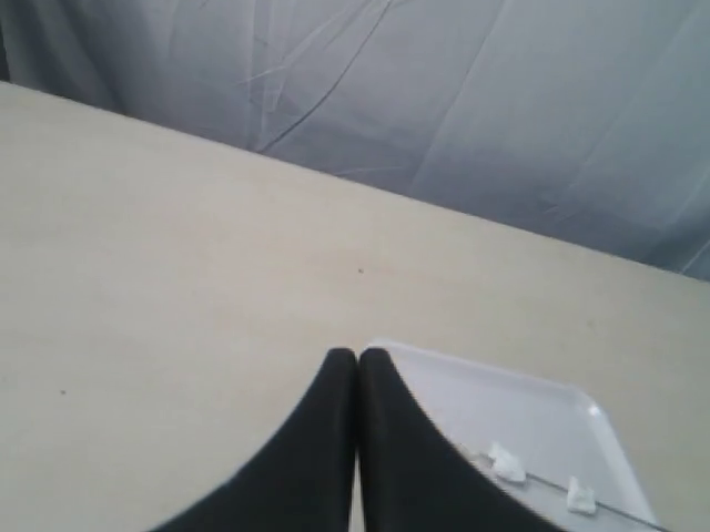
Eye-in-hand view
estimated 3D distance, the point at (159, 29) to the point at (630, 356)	728 mm.
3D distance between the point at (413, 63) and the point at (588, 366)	454 mm.
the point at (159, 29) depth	734 mm.
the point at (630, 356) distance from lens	658 mm.
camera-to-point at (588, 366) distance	609 mm.
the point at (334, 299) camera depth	528 mm.
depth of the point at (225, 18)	721 mm.
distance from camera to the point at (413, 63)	768 mm.
